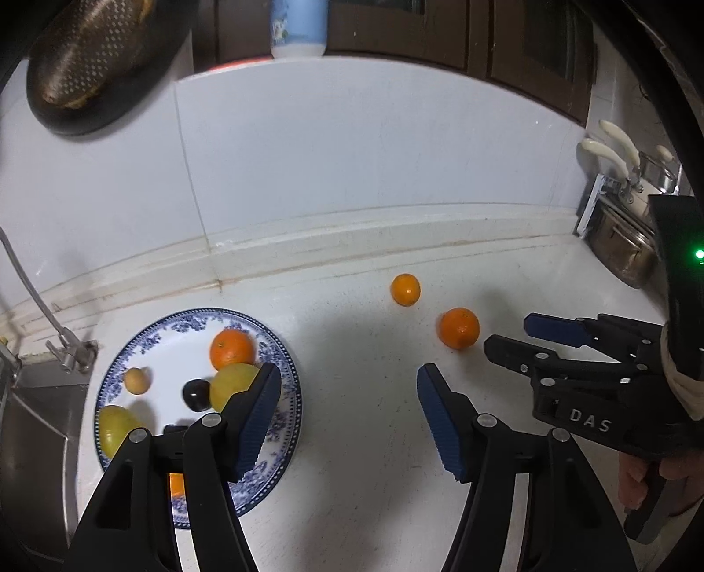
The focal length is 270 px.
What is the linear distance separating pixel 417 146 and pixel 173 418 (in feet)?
1.256

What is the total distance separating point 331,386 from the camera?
0.221 m

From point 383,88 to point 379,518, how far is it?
382 mm

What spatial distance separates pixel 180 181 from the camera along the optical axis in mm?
228

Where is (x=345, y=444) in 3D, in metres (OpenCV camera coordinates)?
(-0.003, 0.111, 0.184)

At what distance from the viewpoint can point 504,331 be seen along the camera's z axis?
264 mm

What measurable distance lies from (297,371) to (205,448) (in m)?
0.172

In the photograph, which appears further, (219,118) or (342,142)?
(342,142)

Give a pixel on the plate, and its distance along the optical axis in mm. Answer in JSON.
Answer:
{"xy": [282, 352], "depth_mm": 229}

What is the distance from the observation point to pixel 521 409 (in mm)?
196

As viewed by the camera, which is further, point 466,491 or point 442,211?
point 442,211

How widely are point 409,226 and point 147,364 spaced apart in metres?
0.353

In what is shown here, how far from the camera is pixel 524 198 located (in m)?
0.375

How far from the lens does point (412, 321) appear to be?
0.903 ft

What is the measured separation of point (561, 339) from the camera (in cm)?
14.6

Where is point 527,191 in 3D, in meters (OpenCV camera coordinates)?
(0.309, -0.185, 0.367)

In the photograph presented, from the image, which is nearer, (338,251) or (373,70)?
(373,70)

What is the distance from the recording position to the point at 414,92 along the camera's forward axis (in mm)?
228
